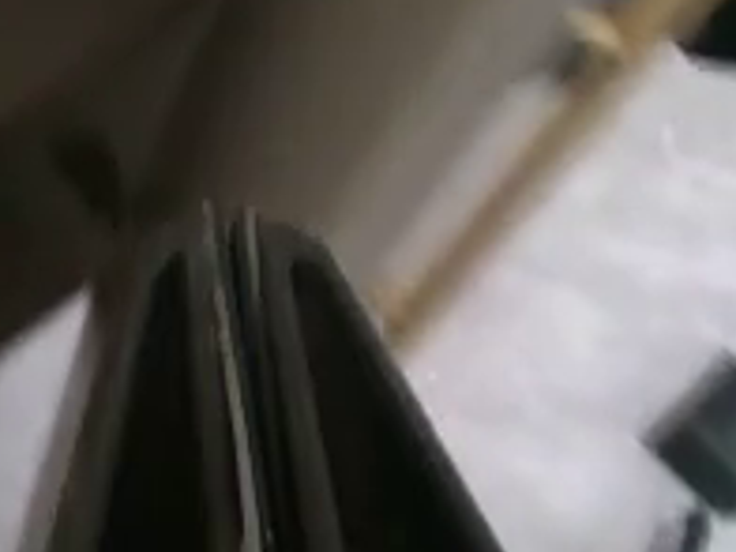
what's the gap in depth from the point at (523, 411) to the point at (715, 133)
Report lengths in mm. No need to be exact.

roughly 423mm

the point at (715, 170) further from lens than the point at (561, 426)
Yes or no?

yes

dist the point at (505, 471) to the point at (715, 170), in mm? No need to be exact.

roughly 582mm

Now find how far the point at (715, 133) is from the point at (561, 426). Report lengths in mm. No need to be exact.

roughly 561mm

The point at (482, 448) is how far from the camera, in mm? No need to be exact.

roughly 1091mm

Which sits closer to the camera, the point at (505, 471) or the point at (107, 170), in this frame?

the point at (107, 170)

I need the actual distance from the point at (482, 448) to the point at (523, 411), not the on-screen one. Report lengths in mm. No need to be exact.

roughly 65mm

